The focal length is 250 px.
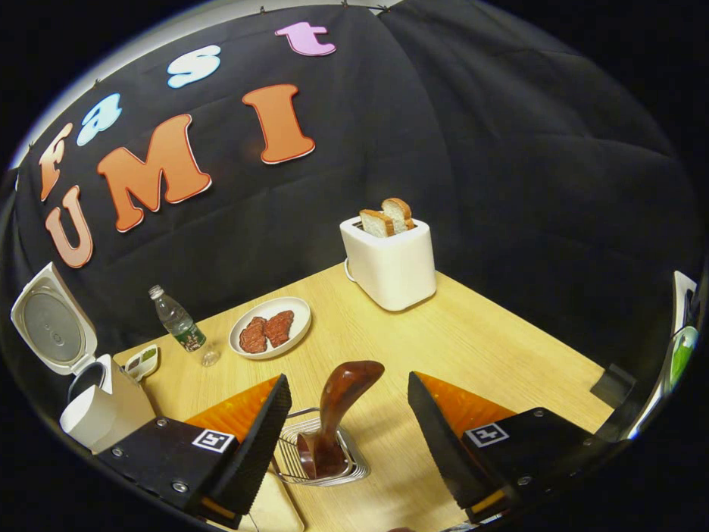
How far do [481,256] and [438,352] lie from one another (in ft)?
2.000

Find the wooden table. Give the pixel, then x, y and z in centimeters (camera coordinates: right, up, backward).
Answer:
(500,349), at (21.6, -13.7, -29.1)

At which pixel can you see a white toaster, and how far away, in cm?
(391,262), 39.2 cm

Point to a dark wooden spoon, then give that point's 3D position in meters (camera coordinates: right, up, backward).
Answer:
(342,399), at (-0.006, -0.084, -0.116)

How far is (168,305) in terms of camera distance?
36.6 cm

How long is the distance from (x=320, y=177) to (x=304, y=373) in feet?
1.958

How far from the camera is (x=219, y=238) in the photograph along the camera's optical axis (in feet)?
2.082

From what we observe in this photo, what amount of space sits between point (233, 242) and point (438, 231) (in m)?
0.721

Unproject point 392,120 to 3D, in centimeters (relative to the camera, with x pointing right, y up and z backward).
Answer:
(13.1, 54.7, -66.4)

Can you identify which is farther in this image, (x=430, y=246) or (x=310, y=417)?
(x=430, y=246)

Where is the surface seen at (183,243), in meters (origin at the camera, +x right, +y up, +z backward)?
(-0.508, 0.080, -0.594)

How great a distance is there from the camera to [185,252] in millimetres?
606

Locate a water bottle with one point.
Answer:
(179, 323)

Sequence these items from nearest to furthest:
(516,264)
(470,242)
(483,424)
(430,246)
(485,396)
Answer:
(483,424)
(485,396)
(430,246)
(516,264)
(470,242)

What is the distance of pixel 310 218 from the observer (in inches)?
28.37

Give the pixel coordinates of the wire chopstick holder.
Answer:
[354,464]

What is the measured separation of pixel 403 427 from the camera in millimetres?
230

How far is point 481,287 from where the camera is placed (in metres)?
0.851

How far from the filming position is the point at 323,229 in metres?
0.749

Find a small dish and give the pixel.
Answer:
(144, 361)

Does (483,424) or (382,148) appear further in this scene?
(382,148)

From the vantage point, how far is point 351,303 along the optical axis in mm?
523

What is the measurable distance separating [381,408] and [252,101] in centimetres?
85.9
